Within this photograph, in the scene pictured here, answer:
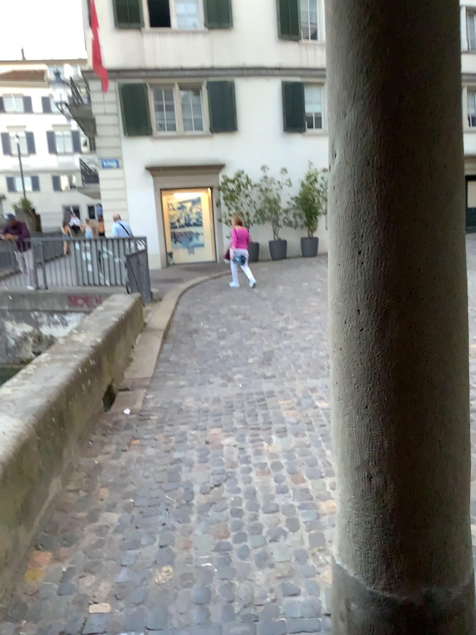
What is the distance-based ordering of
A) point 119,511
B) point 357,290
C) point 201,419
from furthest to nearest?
point 201,419 → point 119,511 → point 357,290

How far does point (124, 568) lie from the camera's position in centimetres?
235

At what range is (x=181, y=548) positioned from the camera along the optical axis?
8.05 feet

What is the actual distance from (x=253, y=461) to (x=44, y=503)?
1.24m

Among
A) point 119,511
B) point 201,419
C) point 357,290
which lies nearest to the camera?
point 357,290

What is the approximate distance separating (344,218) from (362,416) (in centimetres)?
54

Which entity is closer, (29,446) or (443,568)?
(443,568)

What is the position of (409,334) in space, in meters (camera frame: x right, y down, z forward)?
(0.44, 0.06, 1.34)

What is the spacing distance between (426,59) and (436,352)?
0.71 metres

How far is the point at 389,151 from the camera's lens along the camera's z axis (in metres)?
1.28

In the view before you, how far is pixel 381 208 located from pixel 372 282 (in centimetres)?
19

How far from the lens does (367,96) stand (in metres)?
1.29

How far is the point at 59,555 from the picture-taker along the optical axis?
2484mm

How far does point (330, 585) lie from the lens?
5.76 feet

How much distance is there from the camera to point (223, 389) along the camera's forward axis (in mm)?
4719

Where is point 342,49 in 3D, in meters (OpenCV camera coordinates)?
(0.26, -0.65, 1.32)

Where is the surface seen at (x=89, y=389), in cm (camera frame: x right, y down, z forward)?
(-118, 63, 419)

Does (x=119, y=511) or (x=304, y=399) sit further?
(x=304, y=399)

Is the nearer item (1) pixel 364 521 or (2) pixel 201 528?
(1) pixel 364 521

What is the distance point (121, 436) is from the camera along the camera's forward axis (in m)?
3.92

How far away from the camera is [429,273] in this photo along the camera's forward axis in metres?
1.32

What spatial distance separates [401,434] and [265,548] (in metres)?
1.31

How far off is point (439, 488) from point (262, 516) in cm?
144
